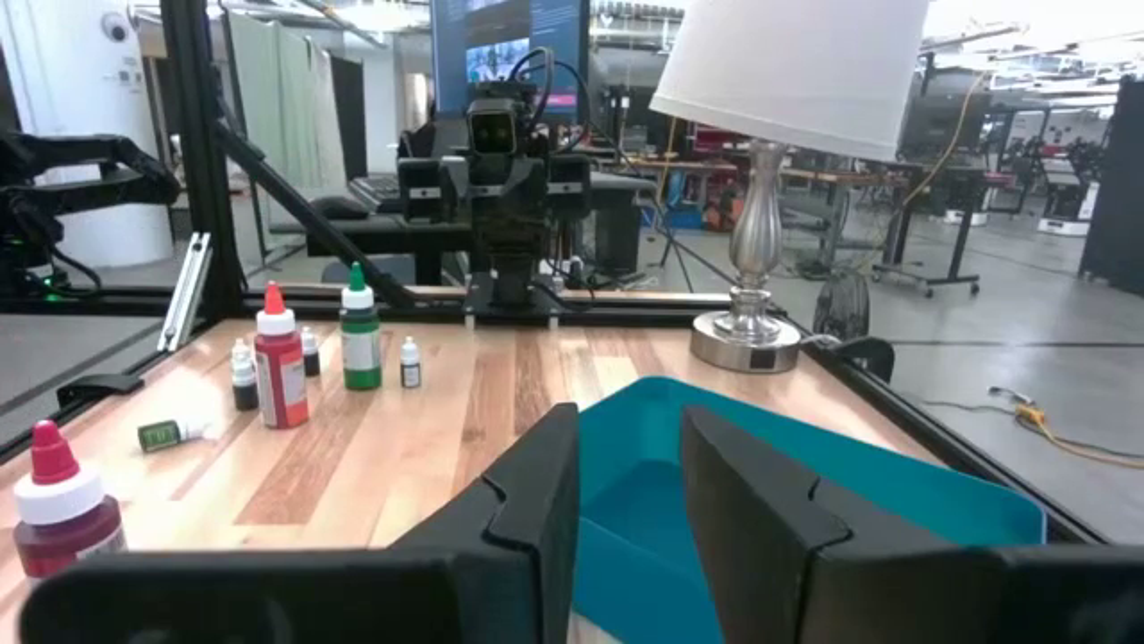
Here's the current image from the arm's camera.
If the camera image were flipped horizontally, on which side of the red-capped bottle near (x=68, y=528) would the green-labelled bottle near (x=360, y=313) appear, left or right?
left
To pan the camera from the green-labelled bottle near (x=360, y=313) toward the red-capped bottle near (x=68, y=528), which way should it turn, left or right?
left
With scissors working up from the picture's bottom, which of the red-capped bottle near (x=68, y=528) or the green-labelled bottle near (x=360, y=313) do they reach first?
the red-capped bottle
